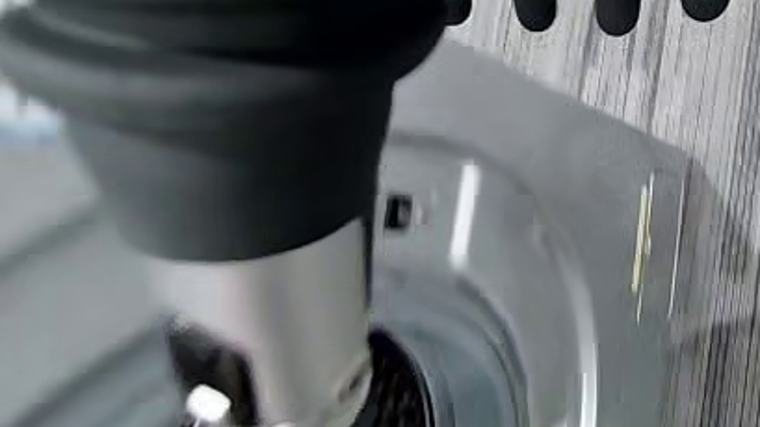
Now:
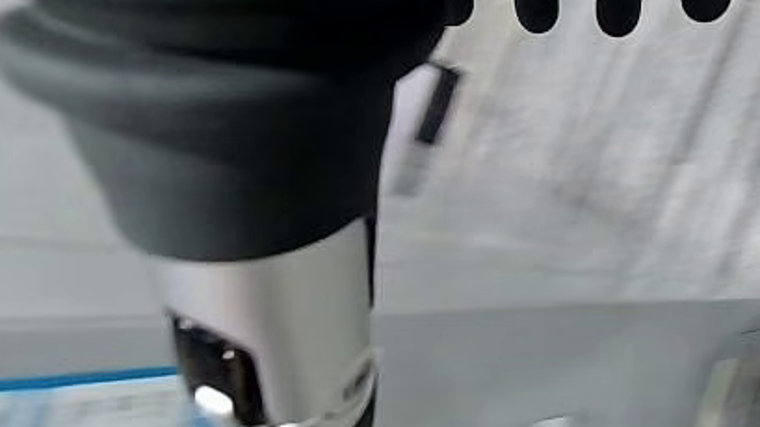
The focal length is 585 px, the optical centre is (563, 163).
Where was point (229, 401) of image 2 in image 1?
on the gripper
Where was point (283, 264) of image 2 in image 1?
on the gripper
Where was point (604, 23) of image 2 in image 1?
on the gripper
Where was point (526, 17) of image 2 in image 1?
on the gripper
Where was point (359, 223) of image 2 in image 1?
on the gripper
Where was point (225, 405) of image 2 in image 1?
on the gripper
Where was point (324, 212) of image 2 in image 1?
on the gripper
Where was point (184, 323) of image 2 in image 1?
on the gripper
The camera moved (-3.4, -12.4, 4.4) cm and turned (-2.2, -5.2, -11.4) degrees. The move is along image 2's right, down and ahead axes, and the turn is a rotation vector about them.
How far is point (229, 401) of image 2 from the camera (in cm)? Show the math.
In image 1: it moves with the camera, so can't triangulate
Depth by eye ~ 6.7 cm
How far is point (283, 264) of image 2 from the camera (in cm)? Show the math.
In image 1: it moves with the camera, so can't triangulate
Depth by eye ~ 6.1 cm
